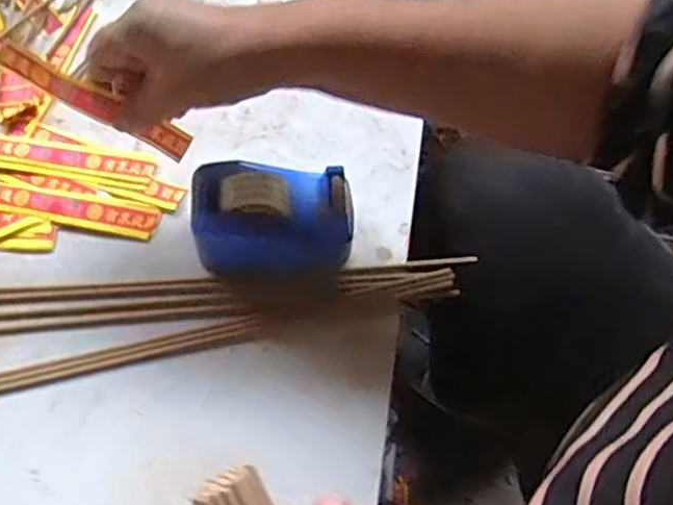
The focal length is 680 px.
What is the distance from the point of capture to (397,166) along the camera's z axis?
47.2cm

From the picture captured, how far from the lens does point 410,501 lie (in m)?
0.797

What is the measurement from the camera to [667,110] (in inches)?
12.06

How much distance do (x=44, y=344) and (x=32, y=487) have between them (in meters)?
0.084

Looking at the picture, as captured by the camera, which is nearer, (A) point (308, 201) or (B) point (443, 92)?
(B) point (443, 92)

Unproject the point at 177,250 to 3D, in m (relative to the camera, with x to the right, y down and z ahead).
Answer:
(-0.106, -0.002, 0.438)

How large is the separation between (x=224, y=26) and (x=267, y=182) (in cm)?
9.7

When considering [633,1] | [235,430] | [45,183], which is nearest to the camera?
[633,1]

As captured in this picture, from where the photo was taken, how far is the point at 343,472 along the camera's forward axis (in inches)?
15.59

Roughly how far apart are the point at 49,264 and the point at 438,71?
27.3 centimetres

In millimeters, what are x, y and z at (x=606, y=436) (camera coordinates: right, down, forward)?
(101, 69, 270)

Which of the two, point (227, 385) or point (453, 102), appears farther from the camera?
point (227, 385)

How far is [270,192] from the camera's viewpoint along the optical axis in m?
0.397

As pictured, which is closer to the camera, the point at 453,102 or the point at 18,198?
the point at 453,102

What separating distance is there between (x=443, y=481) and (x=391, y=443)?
0.071 m

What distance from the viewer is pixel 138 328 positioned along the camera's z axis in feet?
1.365

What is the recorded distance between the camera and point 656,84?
12.01 inches

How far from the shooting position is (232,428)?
401 mm

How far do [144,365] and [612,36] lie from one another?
30.9 cm

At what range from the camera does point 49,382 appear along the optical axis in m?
0.402

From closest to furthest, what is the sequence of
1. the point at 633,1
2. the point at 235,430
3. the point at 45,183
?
1. the point at 633,1
2. the point at 235,430
3. the point at 45,183

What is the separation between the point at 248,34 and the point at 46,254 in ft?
0.681

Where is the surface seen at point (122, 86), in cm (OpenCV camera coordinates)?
(-12.7, -9.8, 38.7)
